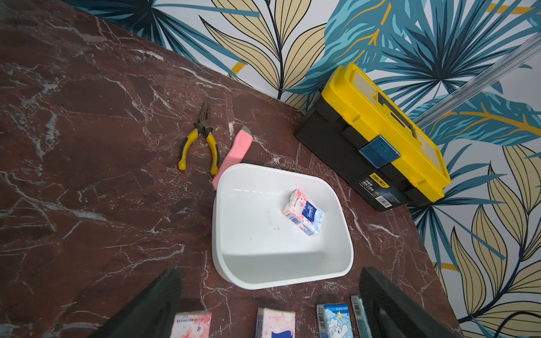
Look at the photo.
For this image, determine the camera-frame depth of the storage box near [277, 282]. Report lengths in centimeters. 24.0cm
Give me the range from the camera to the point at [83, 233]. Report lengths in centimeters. 21.9cm
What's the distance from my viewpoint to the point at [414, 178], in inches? 17.0in
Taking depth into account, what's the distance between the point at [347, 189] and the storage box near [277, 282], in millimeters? 360mm
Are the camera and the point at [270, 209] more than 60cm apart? No
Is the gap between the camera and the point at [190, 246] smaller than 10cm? No
